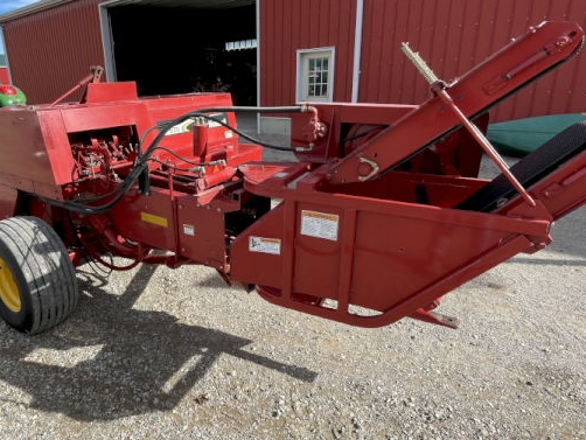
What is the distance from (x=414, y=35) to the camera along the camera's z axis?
7.67 meters

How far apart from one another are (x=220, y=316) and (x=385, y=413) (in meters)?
1.21

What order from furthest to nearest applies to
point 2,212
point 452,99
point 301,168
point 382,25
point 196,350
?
1. point 382,25
2. point 2,212
3. point 196,350
4. point 301,168
5. point 452,99

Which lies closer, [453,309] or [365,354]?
[365,354]

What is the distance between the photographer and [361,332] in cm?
278

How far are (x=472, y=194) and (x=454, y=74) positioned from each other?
595 cm

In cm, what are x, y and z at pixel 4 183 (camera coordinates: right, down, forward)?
(-205, -26, 274)

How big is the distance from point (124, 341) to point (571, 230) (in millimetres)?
4384

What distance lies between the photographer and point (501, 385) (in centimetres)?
242

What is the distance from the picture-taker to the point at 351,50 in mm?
8198

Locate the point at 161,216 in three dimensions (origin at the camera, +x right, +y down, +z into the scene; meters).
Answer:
(-0.74, -0.02, 2.30)

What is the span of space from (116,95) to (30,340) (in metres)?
1.81

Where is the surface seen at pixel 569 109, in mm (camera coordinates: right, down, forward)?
(4213, -1750, 7127)

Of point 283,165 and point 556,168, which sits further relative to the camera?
point 283,165

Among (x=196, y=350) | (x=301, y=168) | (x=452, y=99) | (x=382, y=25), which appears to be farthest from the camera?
(x=382, y=25)

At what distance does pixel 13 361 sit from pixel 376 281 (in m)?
2.08

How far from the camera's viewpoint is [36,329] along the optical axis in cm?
243

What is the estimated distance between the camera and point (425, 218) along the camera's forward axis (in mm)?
1737

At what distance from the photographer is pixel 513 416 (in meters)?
2.22

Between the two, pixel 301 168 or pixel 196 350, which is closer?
pixel 301 168

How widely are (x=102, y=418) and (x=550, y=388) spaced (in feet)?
7.41

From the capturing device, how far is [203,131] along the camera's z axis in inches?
95.8

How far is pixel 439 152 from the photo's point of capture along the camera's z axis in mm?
2387
